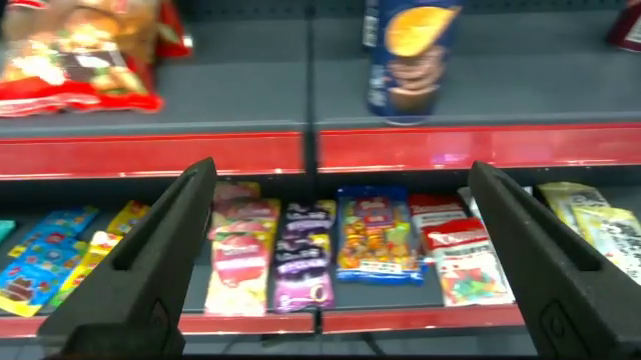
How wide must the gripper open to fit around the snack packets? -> 11.7 cm
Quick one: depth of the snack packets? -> 66.1 cm
